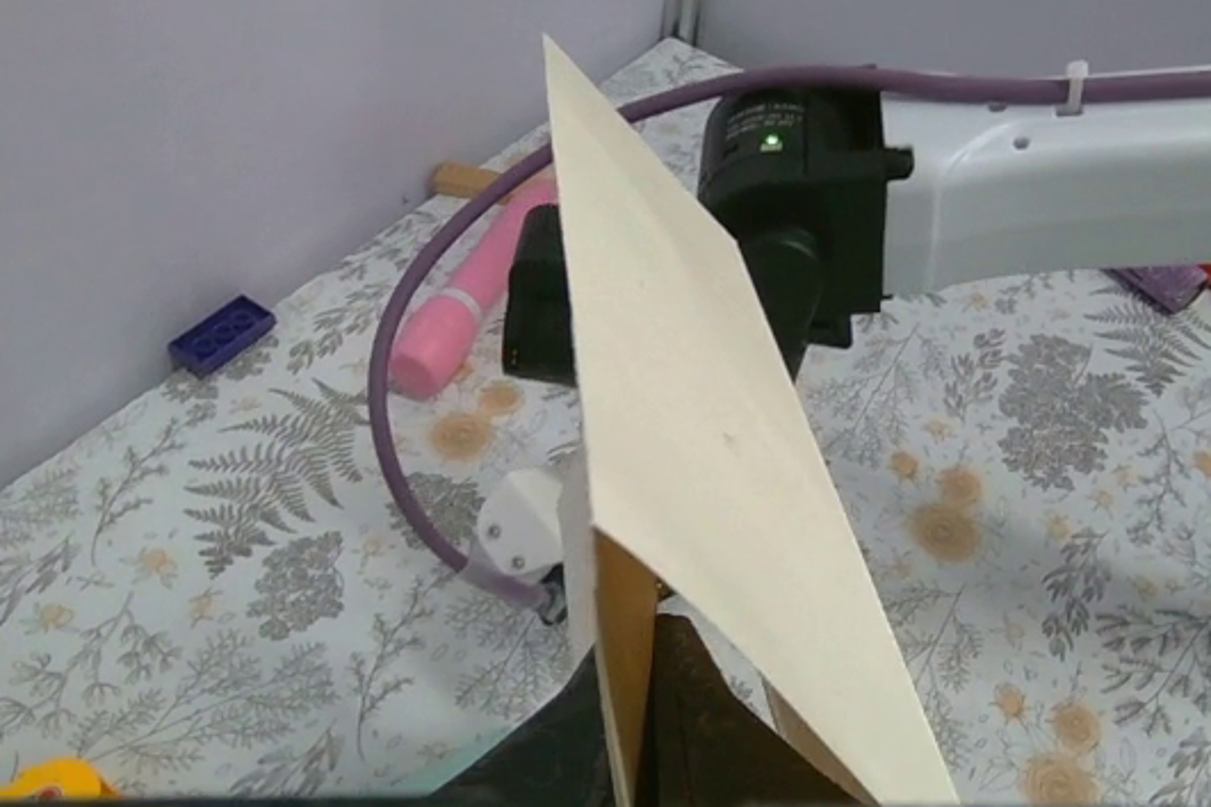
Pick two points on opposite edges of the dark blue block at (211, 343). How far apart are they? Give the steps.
Actual span ≈ 6.8 cm
Endpoints: (181, 364), (264, 308)
Apparent span = sqrt((264 - 181)^2 + (364 - 308)^2) = 100 px
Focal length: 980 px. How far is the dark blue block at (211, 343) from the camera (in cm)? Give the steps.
Distance = focal length * actual span / apparent span = 980 * 6.8 / 100 = 66.6 cm
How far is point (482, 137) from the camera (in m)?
0.80
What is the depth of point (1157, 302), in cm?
77.3
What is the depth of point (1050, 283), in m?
0.78
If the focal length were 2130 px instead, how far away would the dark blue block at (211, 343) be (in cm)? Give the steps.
Distance = focal length * actual span / apparent span = 2130 * 6.8 / 100 = 144.8 cm
